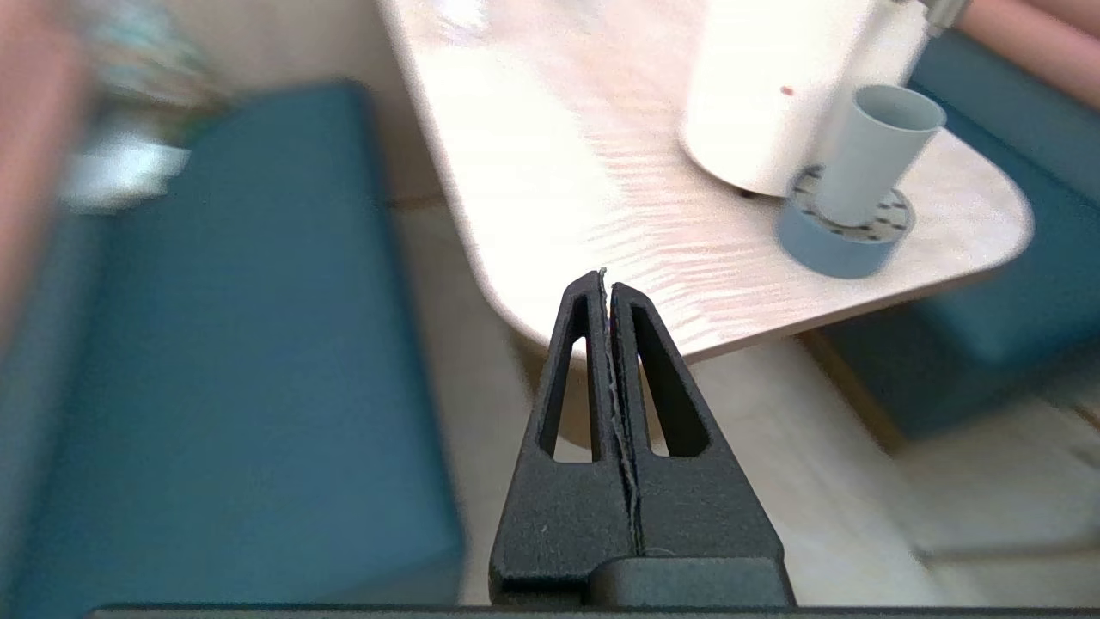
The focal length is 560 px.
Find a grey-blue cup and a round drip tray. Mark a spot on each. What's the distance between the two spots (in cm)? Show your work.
Grey-blue cup: at (911, 113), depth ≈ 45.5 cm
Round drip tray: at (846, 252), depth ≈ 51.7 cm
Difference in the image plane ≈ 10.9 cm
Depth difference = 51.7 - 45.5 = 6.2 cm
Total distance = √(difference in the image plane² + depth difference²) = √(10.9² + 6.2²) = 12.5 cm
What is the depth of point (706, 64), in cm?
53.4
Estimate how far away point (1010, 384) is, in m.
0.994
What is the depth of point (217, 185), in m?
1.030
